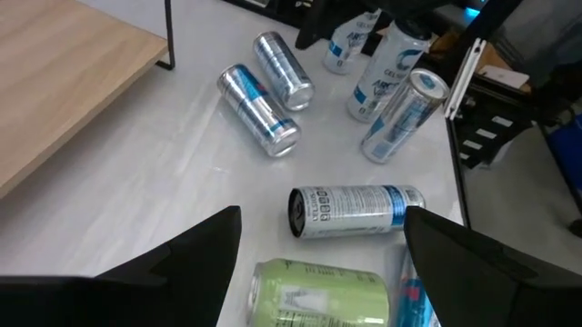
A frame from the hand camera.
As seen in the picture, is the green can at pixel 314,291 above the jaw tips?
No

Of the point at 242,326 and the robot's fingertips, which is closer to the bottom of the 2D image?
The point at 242,326

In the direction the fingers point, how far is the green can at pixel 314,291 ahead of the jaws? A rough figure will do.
Around 10 cm

